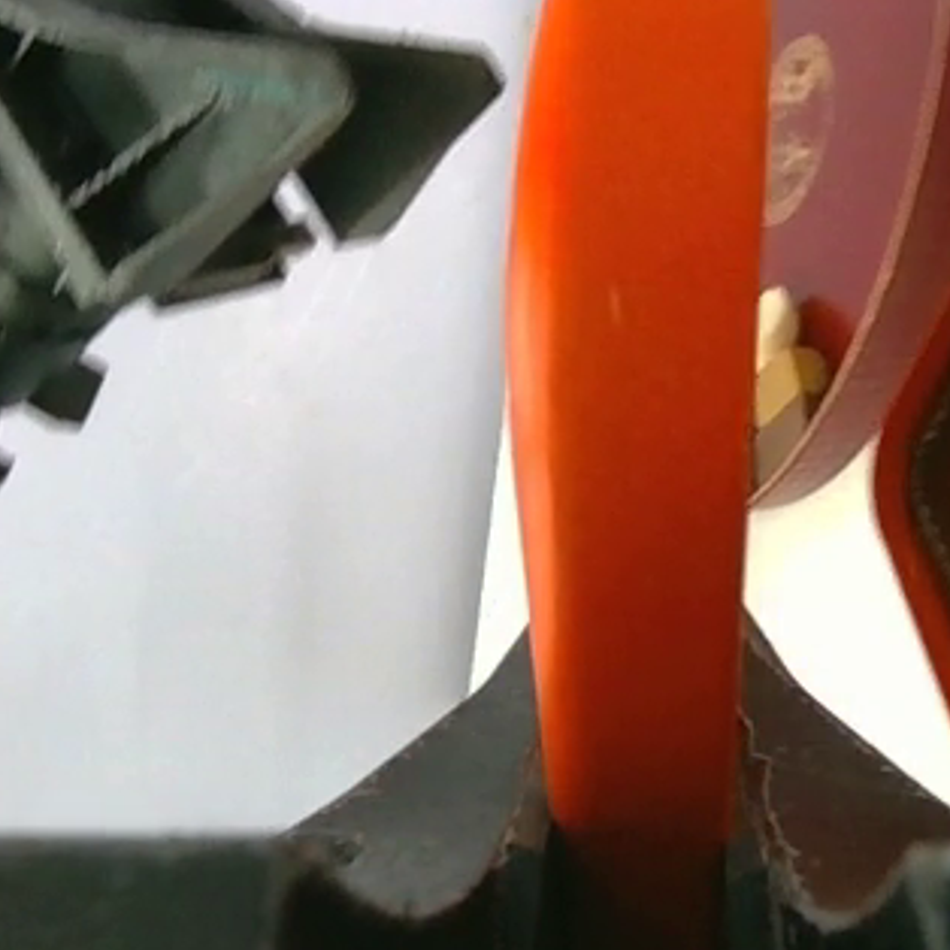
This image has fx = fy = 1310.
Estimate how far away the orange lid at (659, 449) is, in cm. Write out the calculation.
True size ≈ 1.3 cm
Edges: (511, 443), (747, 453)
Apparent size = √((747 − 511)² + (453 − 443)²) = 236 px
Distance = focal length × true size ÷ apparent size = 1310 × 1.3 ÷ 236 = 7.2 cm
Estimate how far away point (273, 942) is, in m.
0.032
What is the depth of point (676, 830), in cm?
7.8
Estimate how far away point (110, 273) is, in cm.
31.0
